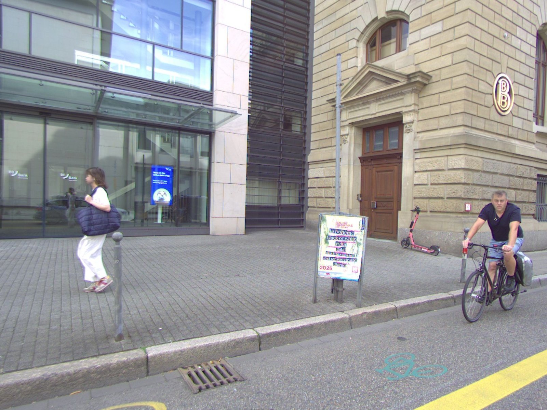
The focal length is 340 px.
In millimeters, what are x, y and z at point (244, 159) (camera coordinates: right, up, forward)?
(-1034, 1561, 11904)

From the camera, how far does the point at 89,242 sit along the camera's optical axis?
464cm

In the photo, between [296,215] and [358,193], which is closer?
[358,193]

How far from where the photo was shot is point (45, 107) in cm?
870

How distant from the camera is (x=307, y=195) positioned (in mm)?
14304

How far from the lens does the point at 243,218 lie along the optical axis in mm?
13028

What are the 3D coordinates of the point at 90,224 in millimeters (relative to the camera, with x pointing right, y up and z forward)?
(-2431, -254, 4356)

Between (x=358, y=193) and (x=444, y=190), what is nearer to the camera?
(x=444, y=190)

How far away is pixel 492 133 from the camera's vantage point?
1057 cm

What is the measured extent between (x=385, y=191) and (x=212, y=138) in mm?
6246

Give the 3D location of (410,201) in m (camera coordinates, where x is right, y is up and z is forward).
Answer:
(4.23, 0.11, 10.60)

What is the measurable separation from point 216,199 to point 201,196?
780 millimetres

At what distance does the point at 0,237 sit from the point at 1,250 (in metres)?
1.93

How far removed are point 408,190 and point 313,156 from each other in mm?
4407

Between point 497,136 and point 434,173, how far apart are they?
2574mm

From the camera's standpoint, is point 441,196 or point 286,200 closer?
point 441,196

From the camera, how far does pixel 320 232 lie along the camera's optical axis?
4783 mm

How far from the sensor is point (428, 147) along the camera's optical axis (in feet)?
33.5

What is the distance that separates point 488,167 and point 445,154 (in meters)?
1.54

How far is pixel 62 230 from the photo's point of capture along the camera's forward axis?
9.20 metres

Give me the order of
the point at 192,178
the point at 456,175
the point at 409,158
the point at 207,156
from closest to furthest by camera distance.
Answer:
the point at 456,175
the point at 409,158
the point at 207,156
the point at 192,178

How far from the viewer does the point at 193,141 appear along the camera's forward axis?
3163cm

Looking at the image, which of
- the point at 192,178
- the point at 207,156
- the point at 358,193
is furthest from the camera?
the point at 192,178
